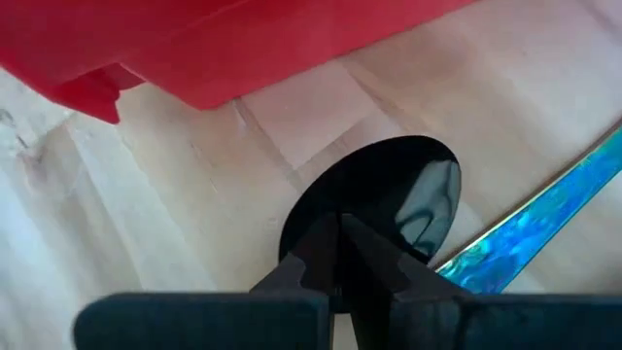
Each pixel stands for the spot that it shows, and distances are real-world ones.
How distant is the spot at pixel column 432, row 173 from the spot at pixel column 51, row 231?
14.8 centimeters
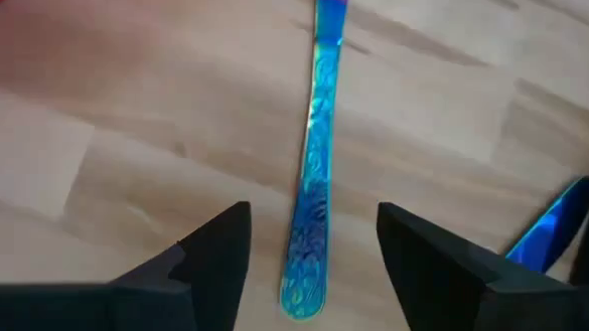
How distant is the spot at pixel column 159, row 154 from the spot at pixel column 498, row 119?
15.2 centimeters
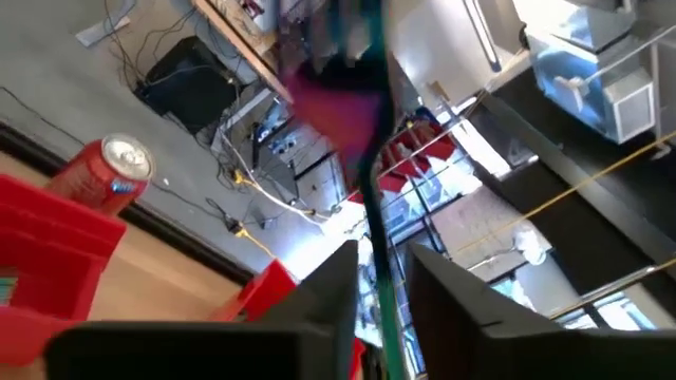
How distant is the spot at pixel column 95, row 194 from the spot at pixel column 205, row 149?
228.4 centimeters
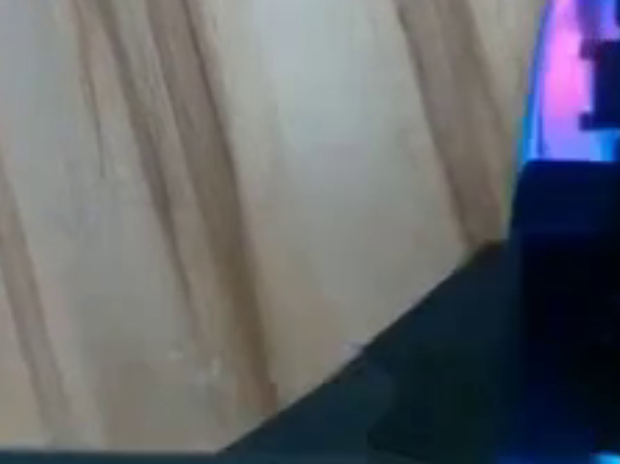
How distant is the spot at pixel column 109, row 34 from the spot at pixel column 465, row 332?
6.1 centimeters
